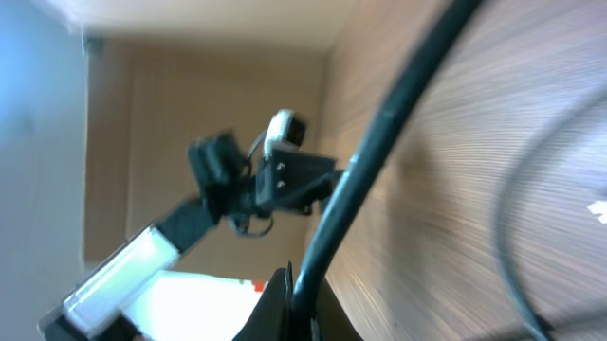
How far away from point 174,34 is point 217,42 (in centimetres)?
12.7

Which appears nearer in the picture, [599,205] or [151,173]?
[599,205]

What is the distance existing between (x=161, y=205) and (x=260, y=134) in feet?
1.30

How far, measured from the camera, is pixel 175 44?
3.166 ft

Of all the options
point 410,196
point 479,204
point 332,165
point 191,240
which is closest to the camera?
point 479,204

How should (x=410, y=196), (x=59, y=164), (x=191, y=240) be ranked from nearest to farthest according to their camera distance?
1. (x=410, y=196)
2. (x=191, y=240)
3. (x=59, y=164)

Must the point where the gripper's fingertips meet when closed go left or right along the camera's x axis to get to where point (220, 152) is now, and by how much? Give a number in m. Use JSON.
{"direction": "left", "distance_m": 0.106}

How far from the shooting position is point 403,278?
0.34m

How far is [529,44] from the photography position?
20.2 cm

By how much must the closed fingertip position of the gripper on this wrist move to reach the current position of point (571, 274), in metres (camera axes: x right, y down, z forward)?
(0.145, 0.021, 0.068)

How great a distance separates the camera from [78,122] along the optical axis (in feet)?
6.00

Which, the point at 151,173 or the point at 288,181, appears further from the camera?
the point at 151,173

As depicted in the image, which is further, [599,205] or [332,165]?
[332,165]

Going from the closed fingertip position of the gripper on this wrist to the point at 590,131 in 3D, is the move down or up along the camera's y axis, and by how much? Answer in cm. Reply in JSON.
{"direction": "up", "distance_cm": 5.5}

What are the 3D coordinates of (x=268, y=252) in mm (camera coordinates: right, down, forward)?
(-105, 275, 1022)

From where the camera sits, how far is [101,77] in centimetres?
95.8

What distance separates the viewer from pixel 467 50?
266mm

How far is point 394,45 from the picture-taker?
0.43 m

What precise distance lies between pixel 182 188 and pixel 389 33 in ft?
2.60

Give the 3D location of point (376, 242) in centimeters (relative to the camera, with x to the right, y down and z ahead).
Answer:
(10.6, 10.2, 43.3)

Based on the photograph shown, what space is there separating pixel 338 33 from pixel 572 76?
2.326 ft

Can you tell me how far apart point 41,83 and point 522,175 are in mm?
2356

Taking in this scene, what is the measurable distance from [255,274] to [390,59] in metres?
0.82

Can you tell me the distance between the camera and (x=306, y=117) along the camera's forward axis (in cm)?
100.3

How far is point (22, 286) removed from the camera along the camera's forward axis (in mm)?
1886

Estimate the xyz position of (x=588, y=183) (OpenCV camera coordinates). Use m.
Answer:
(0.150, 0.007, 0.158)

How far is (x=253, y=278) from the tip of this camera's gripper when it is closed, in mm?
996
